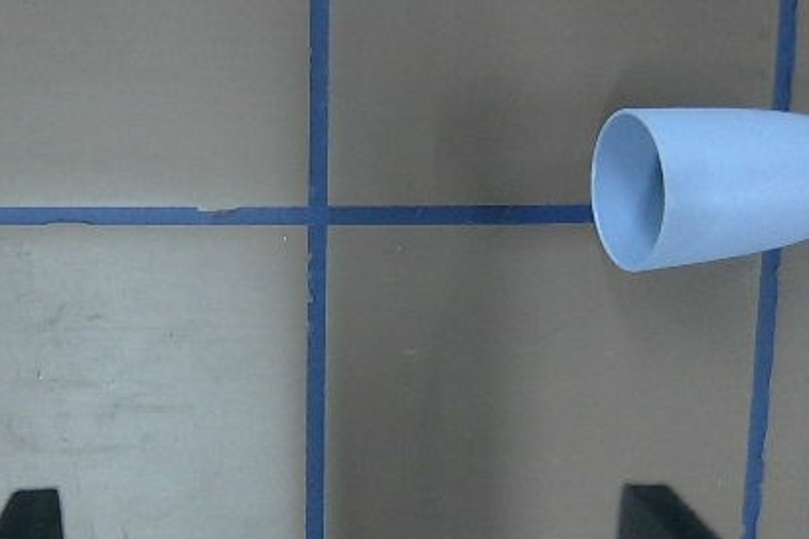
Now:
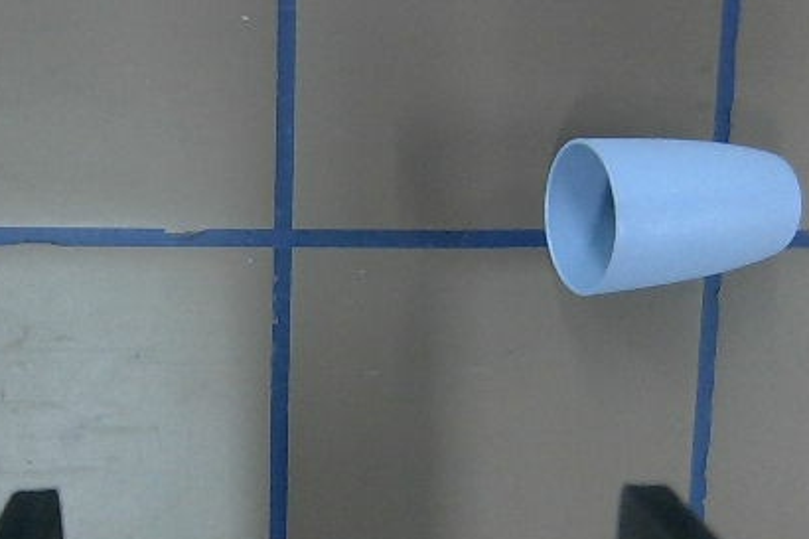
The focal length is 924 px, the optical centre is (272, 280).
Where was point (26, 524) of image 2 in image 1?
on the gripper
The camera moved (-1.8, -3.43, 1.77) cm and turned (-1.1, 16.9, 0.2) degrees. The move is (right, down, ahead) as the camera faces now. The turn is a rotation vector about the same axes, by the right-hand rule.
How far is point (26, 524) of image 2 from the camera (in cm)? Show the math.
Same point in image 1: it moves with the camera, so can't triangulate
Estimated depth ≈ 13.0 cm
